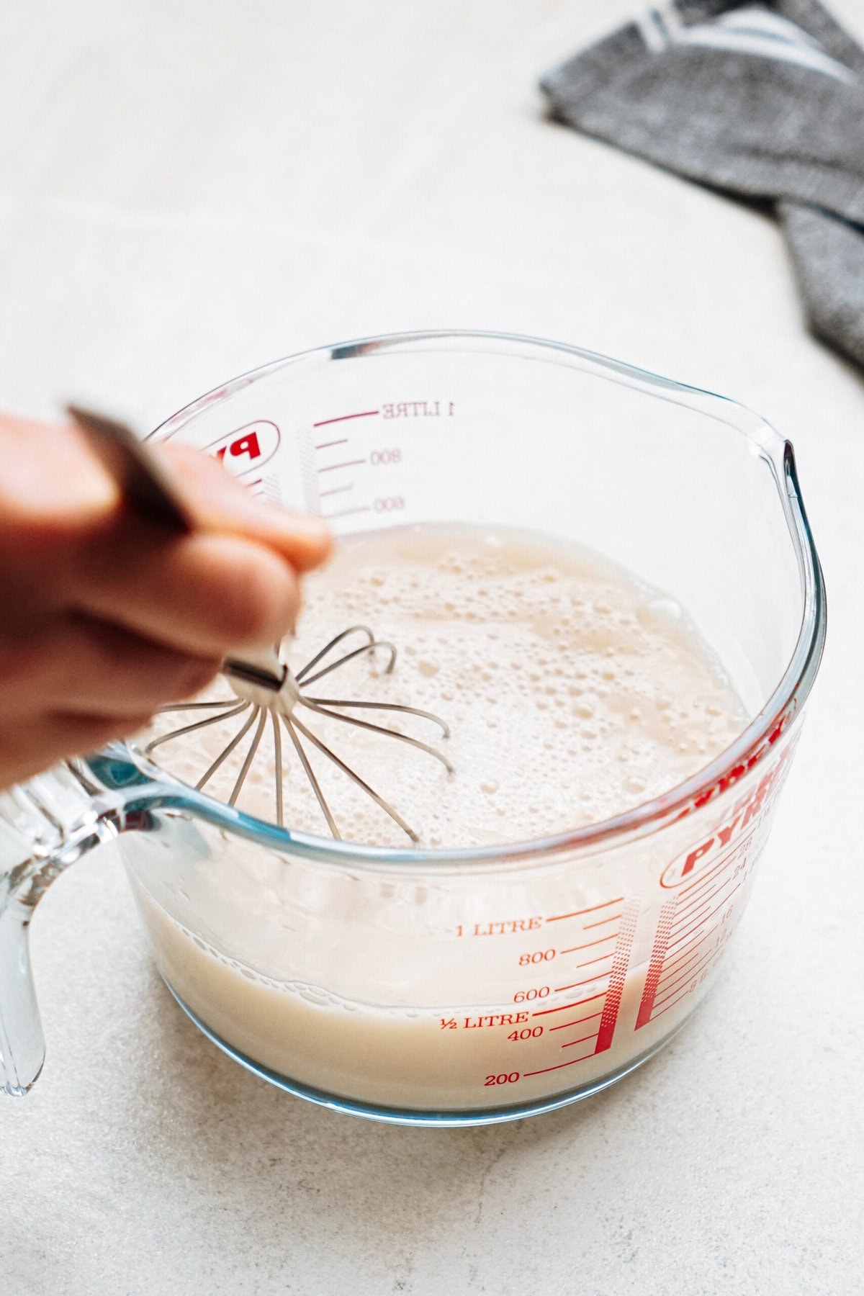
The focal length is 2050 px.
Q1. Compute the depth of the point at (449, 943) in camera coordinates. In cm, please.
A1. Roughly 46.8 centimetres

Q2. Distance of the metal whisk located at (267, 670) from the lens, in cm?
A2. Roughly 47.6 centimetres

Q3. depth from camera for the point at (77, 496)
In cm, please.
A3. Roughly 37.9 centimetres

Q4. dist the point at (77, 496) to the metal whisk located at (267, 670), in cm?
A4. Roughly 10.6 centimetres

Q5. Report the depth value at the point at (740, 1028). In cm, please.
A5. Roughly 55.0 centimetres

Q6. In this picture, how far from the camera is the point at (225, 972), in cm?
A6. Roughly 49.4 centimetres

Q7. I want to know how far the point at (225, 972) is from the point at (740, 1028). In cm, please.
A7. Roughly 14.6 centimetres

